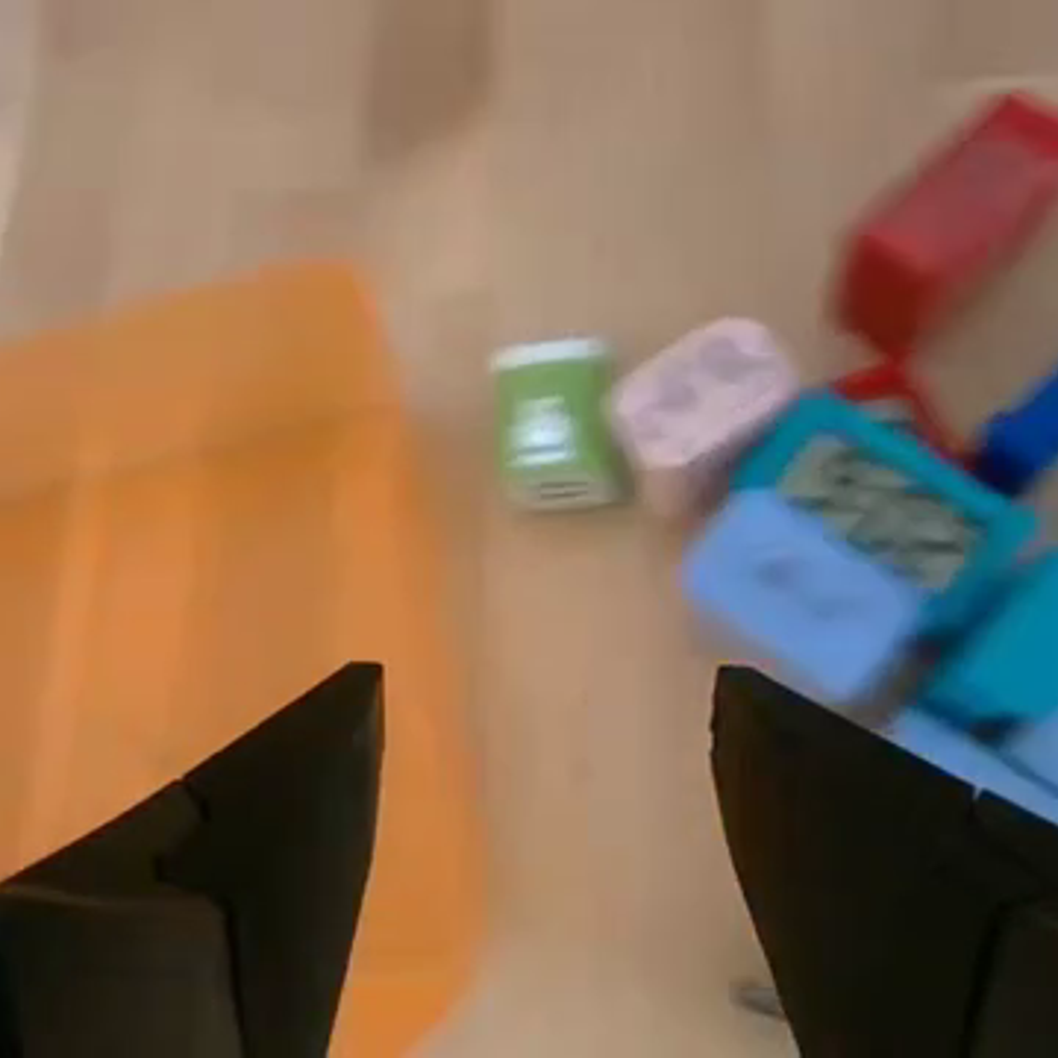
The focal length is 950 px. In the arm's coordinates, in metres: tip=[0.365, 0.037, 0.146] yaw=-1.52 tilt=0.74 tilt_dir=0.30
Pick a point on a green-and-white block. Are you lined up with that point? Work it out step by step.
Green-and-white block: at (551, 421)
Where the gripper would land, going straight down: (627, 812)
Gap right in the image ~ -0.012 m
Gap up in the image ~ 0.098 m
Image right, in the arm's axes = (cos(yaw), sin(yaw)) = (cos(-1.52), sin(-1.52)) = (0.051, -0.999)
Image up, in the arm's axes = (-sin(yaw), cos(yaw)) = (0.999, 0.051)
Move = gap right * image right + gap up * image up = -0.012 * (0.051, -0.999) + 0.098 * (0.999, 0.051) = (0.097, 0.017) m
Goal = tip + move = (0.365, 0.037) + (0.097, 0.017) = (0.462, 0.054) m
Distance to move = sqrt(0.097**2 + 0.017**2) = 0.098 m
Lined up (within 0.02 m)? 0.098 >= 0.02, so no
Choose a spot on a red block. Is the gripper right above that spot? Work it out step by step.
Red block: at (962, 221)
Where the gripper would land, going straight down: (627, 812)
Gap right in the image ~ 0.095 m
Gap up in the image ~ 0.137 m
Image right, in the arm's axes = (cos(yaw), sin(yaw)) = (cos(-1.52), sin(-1.52)) = (0.051, -0.999)
Image up, in the arm's axes = (-sin(yaw), cos(yaw)) = (0.999, 0.051)
Move = gap right * image right + gap up * image up = 0.095 * (0.051, -0.999) + 0.137 * (0.999, 0.051) = (0.142, -0.088) m
Goal = tip + move = (0.365, 0.037) + (0.142, -0.088) = (0.507, -0.051) m
Distance to move = sqrt(0.142**2 + (-0.088)**2) = 0.167 m
Lined up (within 0.02 m)? 0.167 >= 0.02, so no
